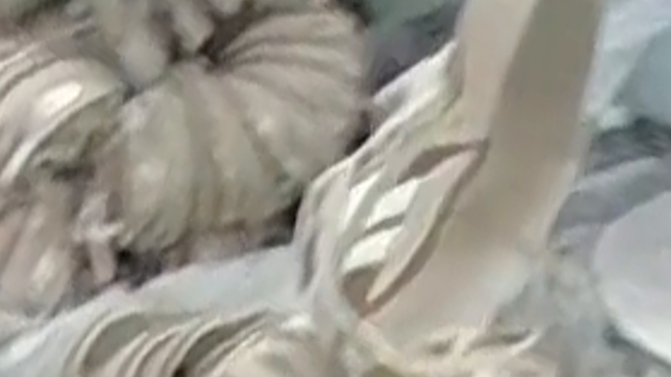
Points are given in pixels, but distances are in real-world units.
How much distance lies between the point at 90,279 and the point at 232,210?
0.133m

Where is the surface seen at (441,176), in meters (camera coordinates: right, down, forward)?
(0.041, -0.005, 0.566)

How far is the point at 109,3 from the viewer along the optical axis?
4.032ft

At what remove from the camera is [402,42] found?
4.743 feet

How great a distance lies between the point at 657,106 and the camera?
1.307 m

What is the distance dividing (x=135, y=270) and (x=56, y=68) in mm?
199

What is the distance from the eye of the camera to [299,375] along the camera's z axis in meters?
0.665

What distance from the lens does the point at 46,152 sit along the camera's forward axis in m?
1.194

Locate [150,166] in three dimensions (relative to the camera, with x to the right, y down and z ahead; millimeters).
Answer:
(-149, -18, 1188)

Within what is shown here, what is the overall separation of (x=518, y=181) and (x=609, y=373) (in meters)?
0.372

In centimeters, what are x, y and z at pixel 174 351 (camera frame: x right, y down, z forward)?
(-11.4, 11.6, 106.0)

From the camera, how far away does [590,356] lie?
1.059m

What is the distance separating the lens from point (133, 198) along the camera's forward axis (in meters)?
1.204

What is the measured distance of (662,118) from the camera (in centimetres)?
131.4

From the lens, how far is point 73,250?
48.55 inches
